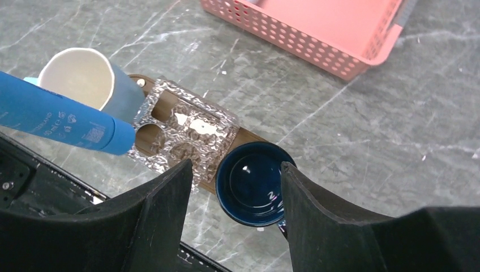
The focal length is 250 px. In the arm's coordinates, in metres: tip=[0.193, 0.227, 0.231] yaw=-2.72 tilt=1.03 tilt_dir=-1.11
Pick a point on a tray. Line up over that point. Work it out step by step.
Tray: pixel (245, 136)
Spot straight below the gripper: (251, 170)
Offset right in the picture ~ -0.007 m
Offset up in the picture ~ 0.048 m
Picture right, in the arm's axes = (cos(yaw), sin(yaw)) = (cos(-2.72), sin(-2.72)) = (-0.912, -0.409)
Picture up, in the arm's axes = (-sin(yaw), cos(yaw)) = (0.409, -0.912)
Move = offset right * picture right + offset up * picture up = -0.007 * (-0.912, -0.409) + 0.048 * (0.409, -0.912) = (0.026, -0.041) m
Target = tip + move = (0.193, 0.227) + (0.026, -0.041) = (0.219, 0.186) m
Distance to move = sqrt(0.026**2 + (-0.041)**2) = 0.049 m
Lined up before the move (within 0.02 m)? 0.049 >= 0.02, so no
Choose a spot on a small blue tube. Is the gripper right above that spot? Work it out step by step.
Small blue tube: pixel (39, 113)
Spot straight below the gripper: (251, 170)
Offset right in the picture ~ -0.109 m
Offset up in the picture ~ 0.029 m
Picture right, in the arm's axes = (cos(yaw), sin(yaw)) = (cos(-2.72), sin(-2.72)) = (-0.912, -0.409)
Picture up, in the arm's axes = (-sin(yaw), cos(yaw)) = (0.409, -0.912)
Move = offset right * picture right + offset up * picture up = -0.109 * (-0.912, -0.409) + 0.029 * (0.409, -0.912) = (0.111, 0.018) m
Target = tip + move = (0.193, 0.227) + (0.111, 0.018) = (0.304, 0.245) m
Distance to move = sqrt(0.111**2 + 0.018**2) = 0.112 m
Lined up (within 0.02 m)? 0.112 >= 0.02, so no
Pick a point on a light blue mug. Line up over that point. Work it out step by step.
Light blue mug: pixel (80, 76)
Spot straight below the gripper: (251, 170)
Offset right in the picture ~ -0.190 m
Offset up in the picture ~ 0.106 m
Picture right, in the arm's axes = (cos(yaw), sin(yaw)) = (cos(-2.72), sin(-2.72)) = (-0.912, -0.409)
Picture up, in the arm's axes = (-sin(yaw), cos(yaw)) = (0.409, -0.912)
Move = offset right * picture right + offset up * picture up = -0.190 * (-0.912, -0.409) + 0.106 * (0.409, -0.912) = (0.217, -0.019) m
Target = tip + move = (0.193, 0.227) + (0.217, -0.019) = (0.410, 0.208) m
Distance to move = sqrt(0.217**2 + (-0.019)**2) = 0.218 m
Lined up before the move (within 0.02 m)? 0.218 >= 0.02, so no
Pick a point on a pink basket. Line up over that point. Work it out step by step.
Pink basket: pixel (341, 34)
Spot straight below the gripper: (251, 170)
Offset right in the picture ~ 0.144 m
Offset up in the picture ~ 0.215 m
Picture right, in the arm's axes = (cos(yaw), sin(yaw)) = (cos(-2.72), sin(-2.72)) = (-0.912, -0.409)
Picture up, in the arm's axes = (-sin(yaw), cos(yaw)) = (0.409, -0.912)
Move = offset right * picture right + offset up * picture up = 0.144 * (-0.912, -0.409) + 0.215 * (0.409, -0.912) = (-0.043, -0.255) m
Target = tip + move = (0.193, 0.227) + (-0.043, -0.255) = (0.150, -0.028) m
Distance to move = sqrt((-0.043)**2 + (-0.255)**2) = 0.259 m
Lined up before the move (within 0.02 m)? 0.259 >= 0.02, so no
